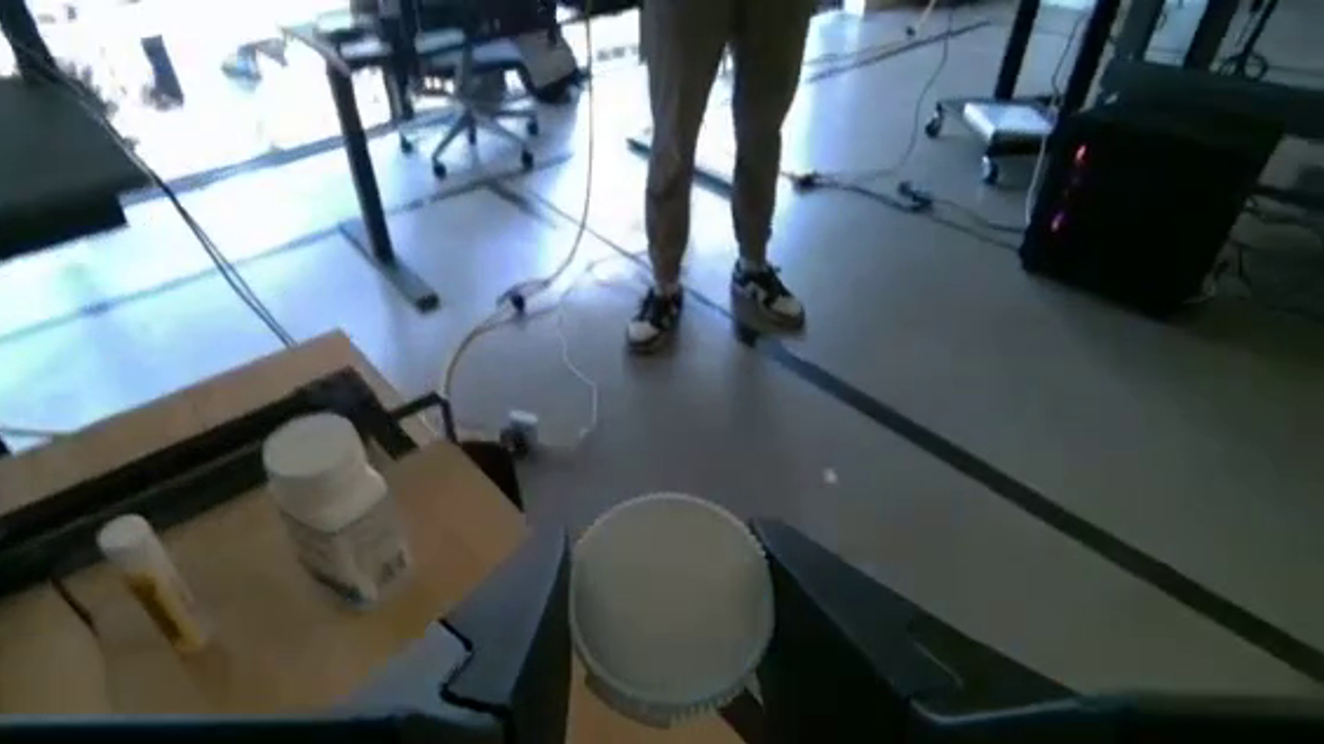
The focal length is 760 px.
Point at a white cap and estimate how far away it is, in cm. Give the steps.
Location: (672, 587)
Endpoints: (671, 494), (671, 721)
Apparent size = 721 - 494 = 227 px
Actual size ≈ 2.7 cm
Distance = focal length * actual size / apparent size = 760 * 2.7 / 227 = 9.0 cm
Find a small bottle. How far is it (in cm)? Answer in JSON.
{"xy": [134, 550], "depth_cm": 29.7}
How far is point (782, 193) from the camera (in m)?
2.877
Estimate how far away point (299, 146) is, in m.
3.327
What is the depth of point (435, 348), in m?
2.181
